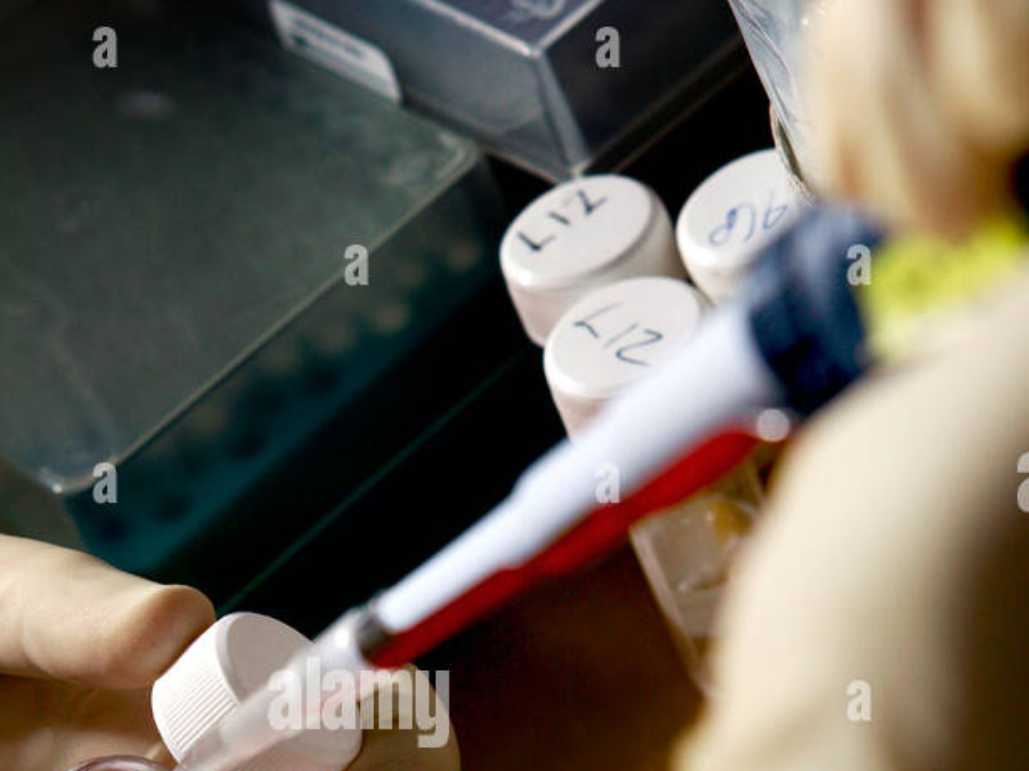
Q1. the plastic vial at [689, 525], width
I need it in centimetres. Round it. Write numbers in words.
A1. three centimetres

Q2. How long would the plastic vial at [689, 525] be if I held it up to a ruler (centimetres)? Round it. Write numbers in words.
A2. six centimetres

Q3. I'd like to know which is nearer the camera: the plastic storage box at [133, 285] or the white vial cap at [232, 686].
A3. the white vial cap

Q4. Estimate the distance from the camera to the plastic vial at [689, 525]. I need it in centimetres. Round it. Write numbers in words.
A4. fifty-two centimetres

